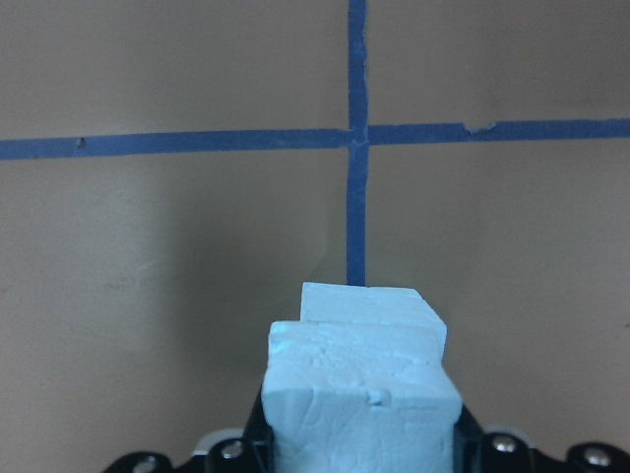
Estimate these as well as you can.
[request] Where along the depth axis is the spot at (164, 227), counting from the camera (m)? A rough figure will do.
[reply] 0.24 m
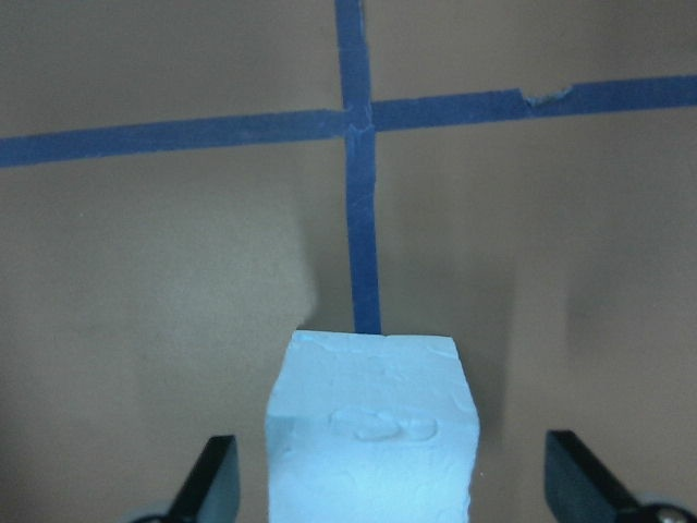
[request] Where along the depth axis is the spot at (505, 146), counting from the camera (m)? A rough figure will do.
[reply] 0.17 m
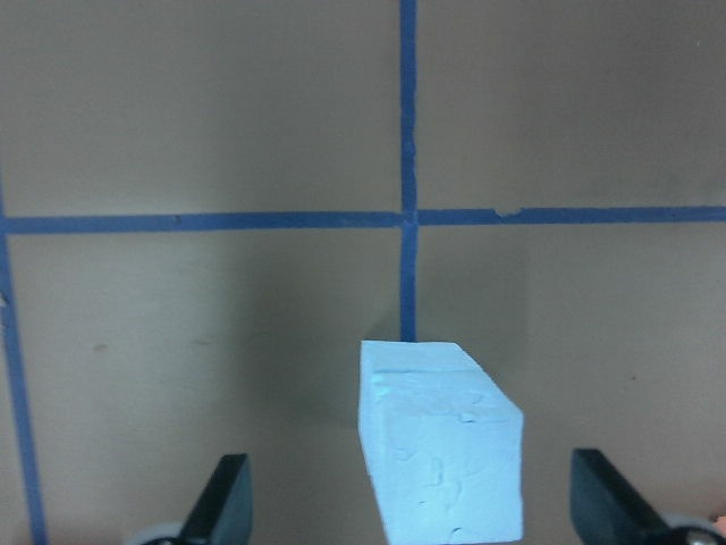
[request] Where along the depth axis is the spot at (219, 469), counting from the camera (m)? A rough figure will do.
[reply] 0.14 m
